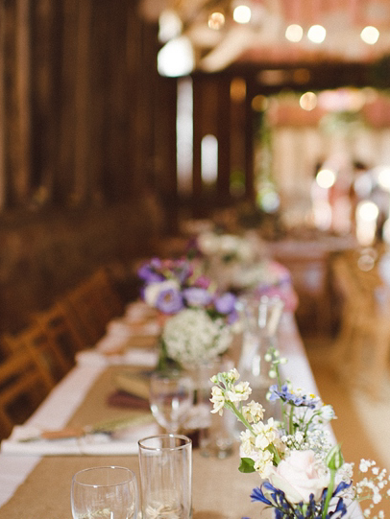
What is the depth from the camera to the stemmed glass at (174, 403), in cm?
165.2
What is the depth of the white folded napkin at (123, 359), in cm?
266.0
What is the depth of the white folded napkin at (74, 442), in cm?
169.5
